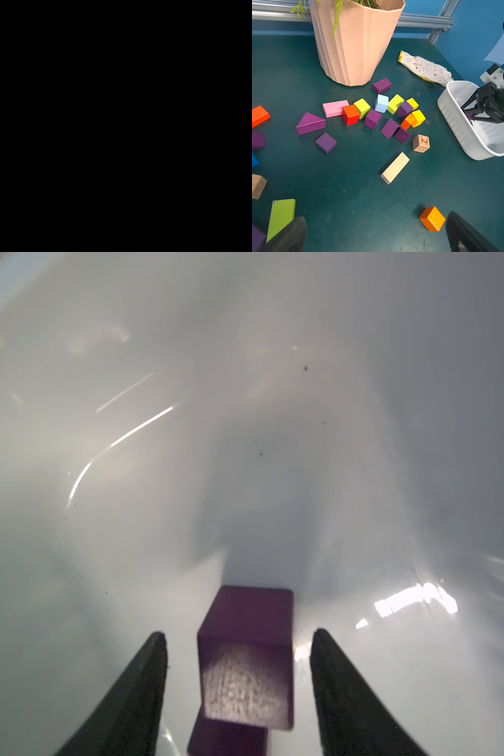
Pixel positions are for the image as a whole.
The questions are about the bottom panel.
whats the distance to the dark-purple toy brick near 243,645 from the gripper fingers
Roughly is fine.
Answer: 2 centimetres
